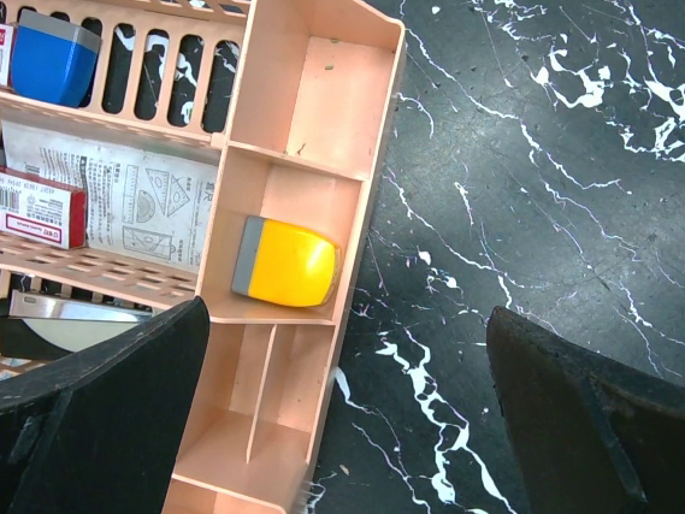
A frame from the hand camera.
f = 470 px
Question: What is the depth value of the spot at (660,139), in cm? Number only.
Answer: 26.1

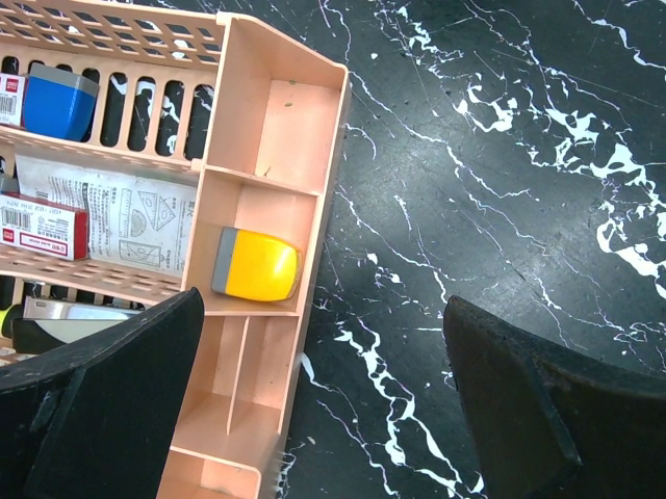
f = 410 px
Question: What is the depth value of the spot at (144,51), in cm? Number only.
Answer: 28.9

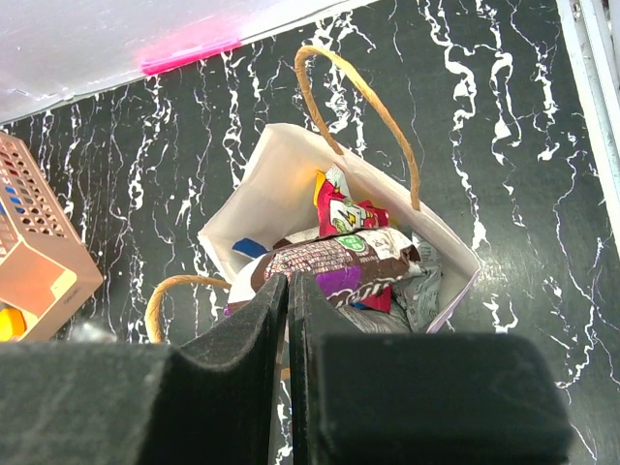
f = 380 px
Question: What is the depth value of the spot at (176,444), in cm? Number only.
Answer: 3.9

